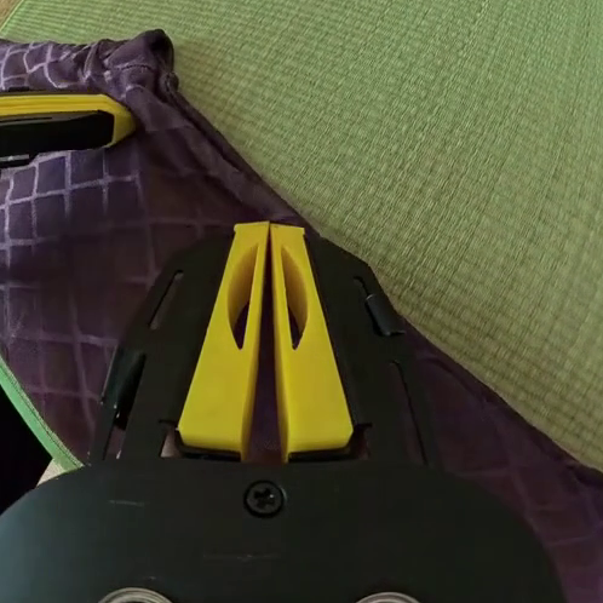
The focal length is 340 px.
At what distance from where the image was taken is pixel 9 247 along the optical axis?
0.548 feet

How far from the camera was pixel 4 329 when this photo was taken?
0.551 feet

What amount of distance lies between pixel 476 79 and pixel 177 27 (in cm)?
20.3

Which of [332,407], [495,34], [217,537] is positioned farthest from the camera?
[495,34]

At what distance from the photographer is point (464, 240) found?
15.2cm

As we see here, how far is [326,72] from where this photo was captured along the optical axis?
162 millimetres

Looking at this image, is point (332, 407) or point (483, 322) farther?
point (483, 322)

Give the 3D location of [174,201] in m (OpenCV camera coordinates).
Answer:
(-0.064, -0.049, 0.157)

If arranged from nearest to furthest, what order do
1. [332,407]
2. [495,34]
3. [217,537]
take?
[217,537] → [332,407] → [495,34]

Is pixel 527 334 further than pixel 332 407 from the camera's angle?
Yes

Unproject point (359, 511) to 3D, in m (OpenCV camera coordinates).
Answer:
(0.010, 0.034, 0.051)

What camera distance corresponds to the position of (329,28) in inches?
6.34

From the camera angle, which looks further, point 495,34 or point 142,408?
point 495,34

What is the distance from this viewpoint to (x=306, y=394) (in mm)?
73

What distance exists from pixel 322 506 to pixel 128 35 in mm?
301

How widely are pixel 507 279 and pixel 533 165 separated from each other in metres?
0.061

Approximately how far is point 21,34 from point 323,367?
0.449m

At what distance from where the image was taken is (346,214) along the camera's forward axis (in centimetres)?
16.2

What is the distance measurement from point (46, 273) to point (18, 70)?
180 millimetres

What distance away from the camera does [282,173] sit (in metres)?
0.167

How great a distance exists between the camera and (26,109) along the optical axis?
108 mm

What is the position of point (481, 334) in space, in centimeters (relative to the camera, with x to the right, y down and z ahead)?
(8.5, 1.8, 15.1)

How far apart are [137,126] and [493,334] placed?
21.3 cm
